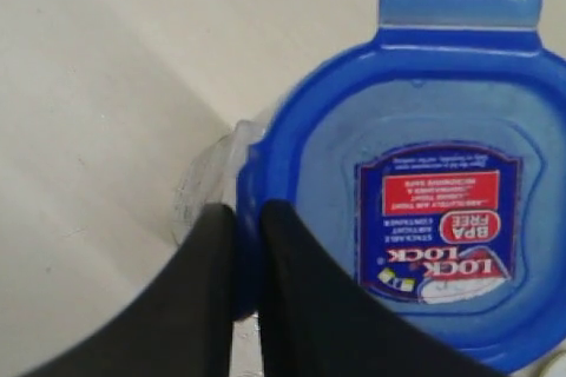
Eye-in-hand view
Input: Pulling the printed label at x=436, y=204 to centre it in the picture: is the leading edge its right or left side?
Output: Left.
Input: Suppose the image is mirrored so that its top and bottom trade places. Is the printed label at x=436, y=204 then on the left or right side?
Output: Right.
